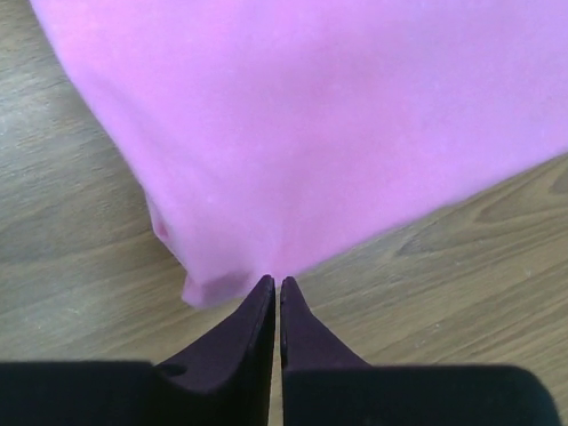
Q: How far is the spot at pixel (224, 248) from me, looking through this camera, in mm?
A: Around 167 mm.
Q: How far is the spot at pixel (12, 19) from me, looking through this camera, in mm?
A: Around 153 mm.
Q: How far is the spot at pixel (304, 81) from me, looking through this camera, in mm?
A: Around 170 mm.
